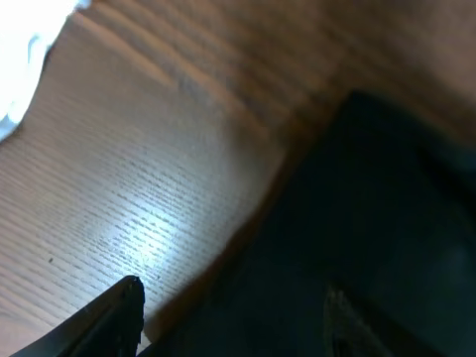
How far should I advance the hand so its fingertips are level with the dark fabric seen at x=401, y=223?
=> Around 0.093 metres to go.
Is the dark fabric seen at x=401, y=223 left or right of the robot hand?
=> I'm going with right.
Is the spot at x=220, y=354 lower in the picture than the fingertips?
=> Yes.
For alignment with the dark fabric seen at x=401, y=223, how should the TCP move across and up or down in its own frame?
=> You'd move 0.105 metres to the right and 0.038 metres down.
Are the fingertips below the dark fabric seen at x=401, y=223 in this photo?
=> Yes.
